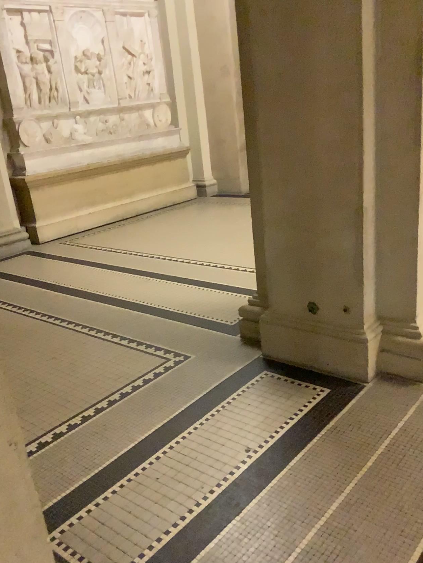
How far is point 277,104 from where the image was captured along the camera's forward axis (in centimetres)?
250

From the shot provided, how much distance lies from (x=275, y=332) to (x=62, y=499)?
1.34 m

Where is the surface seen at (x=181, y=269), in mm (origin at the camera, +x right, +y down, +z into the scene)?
(-259, -109, 4630)

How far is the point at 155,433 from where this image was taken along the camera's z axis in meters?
2.37

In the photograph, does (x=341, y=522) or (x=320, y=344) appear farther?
(x=320, y=344)

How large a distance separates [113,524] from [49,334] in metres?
1.93

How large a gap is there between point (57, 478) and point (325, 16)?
2170mm

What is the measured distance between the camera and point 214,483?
2003mm

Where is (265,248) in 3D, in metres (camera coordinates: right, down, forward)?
(0.28, -0.17, 2.82)

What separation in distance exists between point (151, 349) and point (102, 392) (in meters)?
0.52

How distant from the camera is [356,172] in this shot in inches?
92.4

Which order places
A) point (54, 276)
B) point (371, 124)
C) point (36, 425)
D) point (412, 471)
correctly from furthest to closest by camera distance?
point (54, 276)
point (36, 425)
point (371, 124)
point (412, 471)

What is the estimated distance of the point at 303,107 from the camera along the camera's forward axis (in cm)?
241

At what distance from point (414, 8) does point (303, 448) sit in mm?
1852

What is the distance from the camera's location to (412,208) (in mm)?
2402

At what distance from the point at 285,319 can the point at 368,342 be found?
1.47 ft

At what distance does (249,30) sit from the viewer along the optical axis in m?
2.47

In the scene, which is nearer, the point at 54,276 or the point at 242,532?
the point at 242,532

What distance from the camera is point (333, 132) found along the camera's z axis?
235 centimetres

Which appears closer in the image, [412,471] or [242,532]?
[242,532]

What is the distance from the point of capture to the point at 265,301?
2903mm

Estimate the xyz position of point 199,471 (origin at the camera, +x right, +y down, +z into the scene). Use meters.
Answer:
(-0.05, 0.74, 2.09)

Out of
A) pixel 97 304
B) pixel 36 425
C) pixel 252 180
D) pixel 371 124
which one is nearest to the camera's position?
pixel 371 124
